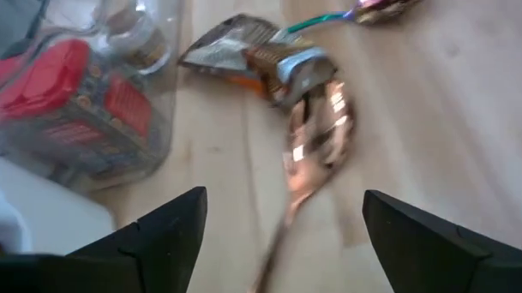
The packet seen at [261, 52]: left or right of the hand?
A) left
B) right
Answer: A) left
What's the range from the camera to the red-capped jar seen at [68, 92]?
A) 0.086 m
B) 0.233 m
C) 0.142 m
D) 0.053 m
Answer: C) 0.142 m
Sideways, where's the copper spoon seen at [316, 146] compared to the fingertips?
A) right: 0.020 m
B) left: 0.020 m
Answer: A) right: 0.020 m
am i left of the red-capped jar seen at [68, 92]
A) Yes
B) No
Answer: B) No
